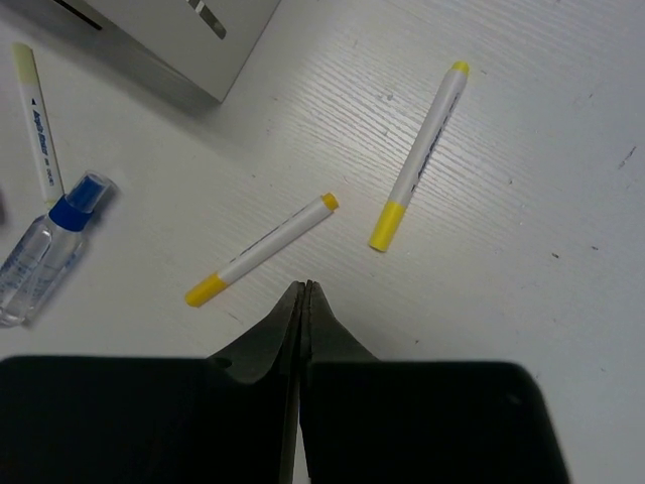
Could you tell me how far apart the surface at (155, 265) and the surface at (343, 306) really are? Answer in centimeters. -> About 13.7 centimeters.
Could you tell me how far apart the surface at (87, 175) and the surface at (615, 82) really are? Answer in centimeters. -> About 33.5 centimeters.
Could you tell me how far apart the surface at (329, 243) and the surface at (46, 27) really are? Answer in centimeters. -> About 26.2 centimeters.
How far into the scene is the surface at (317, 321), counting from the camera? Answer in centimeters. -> About 10.4 centimeters.
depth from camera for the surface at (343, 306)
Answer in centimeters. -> About 25.9 centimeters.
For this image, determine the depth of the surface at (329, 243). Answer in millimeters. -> About 259 millimeters.
